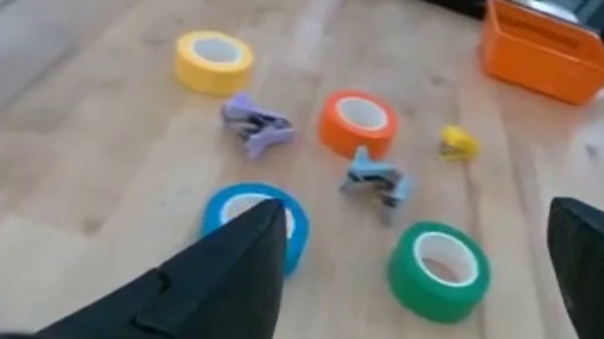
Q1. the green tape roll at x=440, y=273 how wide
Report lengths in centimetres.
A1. 5.8 cm.

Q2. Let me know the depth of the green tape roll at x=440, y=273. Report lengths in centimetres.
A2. 34.4 cm.

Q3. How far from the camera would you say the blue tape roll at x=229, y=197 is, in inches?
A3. 13.1 in.

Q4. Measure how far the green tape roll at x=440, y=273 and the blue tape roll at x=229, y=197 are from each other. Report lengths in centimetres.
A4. 13.9 cm.

